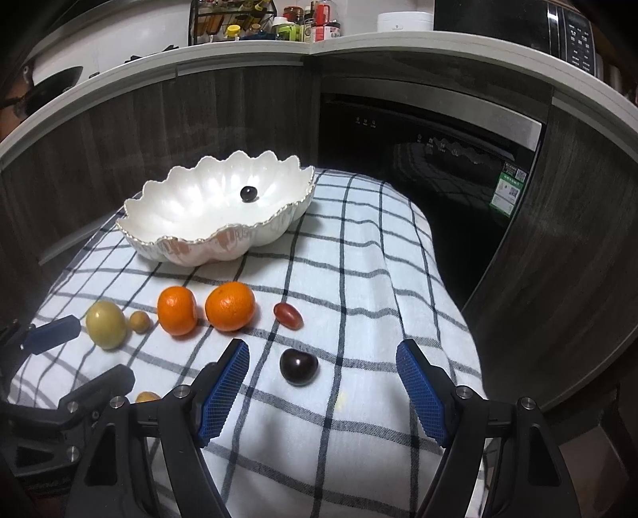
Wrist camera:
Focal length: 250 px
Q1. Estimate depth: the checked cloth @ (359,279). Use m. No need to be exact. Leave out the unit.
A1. 0.26

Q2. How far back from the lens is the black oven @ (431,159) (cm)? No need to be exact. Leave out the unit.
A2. 41

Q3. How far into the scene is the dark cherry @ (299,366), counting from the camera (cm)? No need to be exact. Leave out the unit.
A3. 17

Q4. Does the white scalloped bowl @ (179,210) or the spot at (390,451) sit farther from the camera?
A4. white scalloped bowl @ (179,210)

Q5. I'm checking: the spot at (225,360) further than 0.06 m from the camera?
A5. Yes

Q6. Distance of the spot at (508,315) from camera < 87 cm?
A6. Yes

